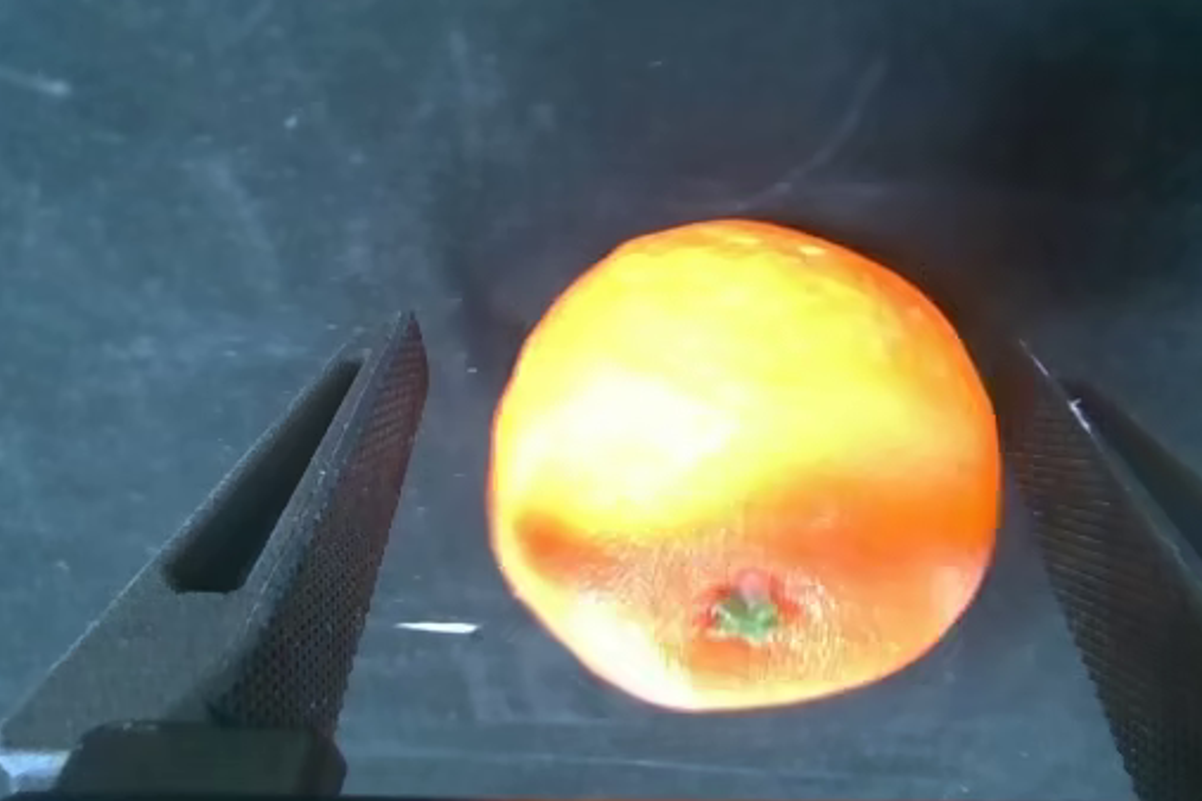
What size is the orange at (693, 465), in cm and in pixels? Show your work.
Real span ~ 6.5 cm
Opposite edges: (491, 465), (999, 465)
Span in pixels = 999 - 491 = 508 px
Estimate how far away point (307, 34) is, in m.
0.103
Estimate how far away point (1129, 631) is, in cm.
8.7
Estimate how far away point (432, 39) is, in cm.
10.3
